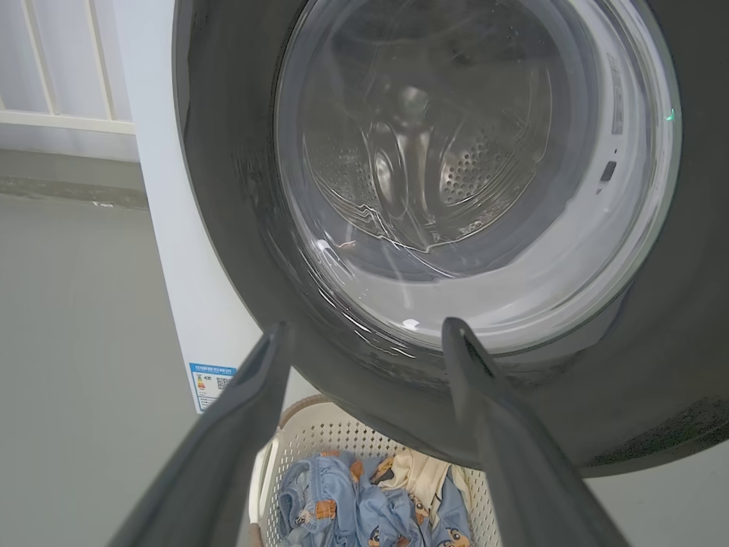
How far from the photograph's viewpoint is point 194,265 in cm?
43.3

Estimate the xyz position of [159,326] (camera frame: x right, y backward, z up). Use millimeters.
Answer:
(-404, -748, -105)

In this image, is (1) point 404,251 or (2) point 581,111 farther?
(1) point 404,251

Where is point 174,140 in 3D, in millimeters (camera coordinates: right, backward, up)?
(-182, -357, 126)

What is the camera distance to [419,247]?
44.7 cm

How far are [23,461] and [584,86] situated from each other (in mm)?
815

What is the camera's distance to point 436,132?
1.273 ft

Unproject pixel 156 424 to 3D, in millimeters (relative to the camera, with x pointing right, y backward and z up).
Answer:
(-316, -577, -230)

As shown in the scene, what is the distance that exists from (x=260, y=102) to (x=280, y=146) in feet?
0.146

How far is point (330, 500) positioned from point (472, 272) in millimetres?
301

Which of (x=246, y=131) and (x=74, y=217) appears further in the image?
(x=74, y=217)

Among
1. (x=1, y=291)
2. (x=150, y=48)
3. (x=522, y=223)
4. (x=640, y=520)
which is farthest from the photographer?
(x=1, y=291)

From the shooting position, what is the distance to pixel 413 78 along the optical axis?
1.174 ft

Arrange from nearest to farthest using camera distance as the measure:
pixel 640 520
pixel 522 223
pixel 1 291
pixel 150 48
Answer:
pixel 150 48
pixel 522 223
pixel 640 520
pixel 1 291

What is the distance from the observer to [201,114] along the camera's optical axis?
317 mm

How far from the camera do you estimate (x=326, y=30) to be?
316mm

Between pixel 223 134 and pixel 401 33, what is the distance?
0.182m

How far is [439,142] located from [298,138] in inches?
5.77

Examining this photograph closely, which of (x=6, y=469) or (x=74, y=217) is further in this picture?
(x=74, y=217)

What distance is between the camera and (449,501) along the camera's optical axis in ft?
1.533

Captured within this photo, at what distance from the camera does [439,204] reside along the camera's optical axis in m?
0.429

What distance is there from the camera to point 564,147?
0.368 meters

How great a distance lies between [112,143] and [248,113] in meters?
1.111
